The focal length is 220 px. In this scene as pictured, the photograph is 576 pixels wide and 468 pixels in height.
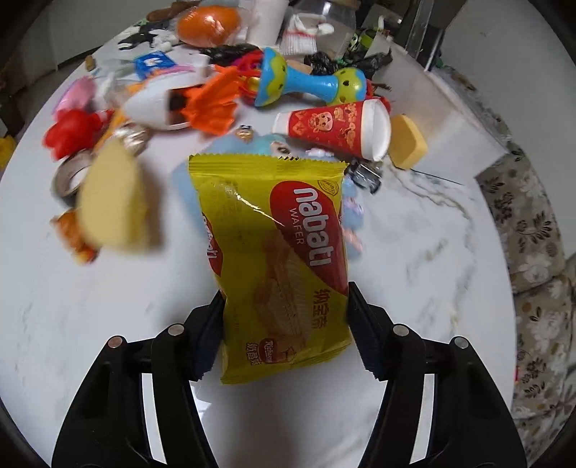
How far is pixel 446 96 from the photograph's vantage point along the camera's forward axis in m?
0.147

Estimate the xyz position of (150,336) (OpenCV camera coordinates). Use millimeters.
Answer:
(-84, 61, 104)

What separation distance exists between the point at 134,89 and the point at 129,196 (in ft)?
0.390

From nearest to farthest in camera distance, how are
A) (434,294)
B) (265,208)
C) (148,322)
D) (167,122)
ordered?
(265,208) < (148,322) < (167,122) < (434,294)

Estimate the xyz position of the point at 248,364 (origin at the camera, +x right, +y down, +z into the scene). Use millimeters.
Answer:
(-19, 62, 91)

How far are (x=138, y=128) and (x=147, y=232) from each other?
0.091 metres

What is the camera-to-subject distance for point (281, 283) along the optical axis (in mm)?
92

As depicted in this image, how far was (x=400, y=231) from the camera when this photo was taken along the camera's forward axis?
18.6 cm

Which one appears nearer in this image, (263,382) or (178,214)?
(263,382)

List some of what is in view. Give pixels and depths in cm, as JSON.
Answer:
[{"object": "toy clutter", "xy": [252, 83], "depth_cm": 16.0}, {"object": "marble table", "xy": [414, 252], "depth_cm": 18.2}]

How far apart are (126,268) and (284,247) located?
4.24 inches

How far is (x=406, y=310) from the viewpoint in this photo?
15.6 centimetres

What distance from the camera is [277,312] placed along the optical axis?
0.305 feet

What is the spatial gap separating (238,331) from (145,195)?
4.64 inches

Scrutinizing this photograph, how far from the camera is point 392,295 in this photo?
0.520ft

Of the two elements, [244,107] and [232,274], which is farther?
[244,107]

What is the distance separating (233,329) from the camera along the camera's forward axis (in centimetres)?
9.0

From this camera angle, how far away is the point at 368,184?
0.178 m
